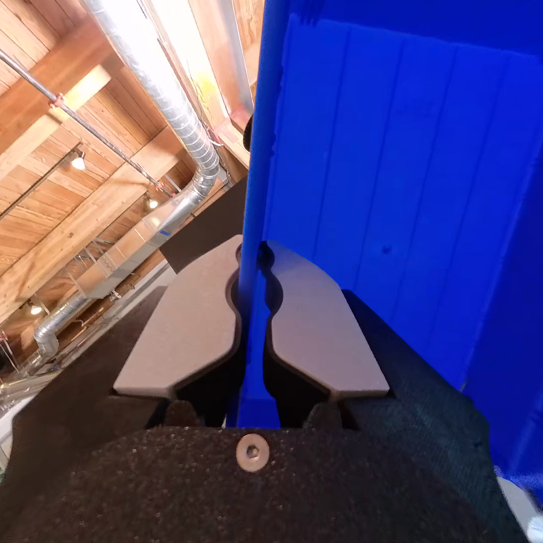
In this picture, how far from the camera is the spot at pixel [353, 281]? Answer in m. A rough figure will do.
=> ~0.2 m.
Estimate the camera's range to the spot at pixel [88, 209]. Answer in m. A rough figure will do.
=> ~3.1 m.
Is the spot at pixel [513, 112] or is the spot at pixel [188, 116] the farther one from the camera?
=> The spot at pixel [188, 116].
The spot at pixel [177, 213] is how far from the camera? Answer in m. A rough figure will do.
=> ~3.3 m.
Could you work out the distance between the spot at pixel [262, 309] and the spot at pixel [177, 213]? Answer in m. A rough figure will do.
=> ~3.4 m.
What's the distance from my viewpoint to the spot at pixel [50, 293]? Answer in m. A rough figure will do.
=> ~3.9 m.
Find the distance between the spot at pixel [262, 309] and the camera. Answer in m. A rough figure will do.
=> ~0.2 m.
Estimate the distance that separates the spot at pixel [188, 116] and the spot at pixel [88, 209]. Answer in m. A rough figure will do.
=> ~1.8 m.
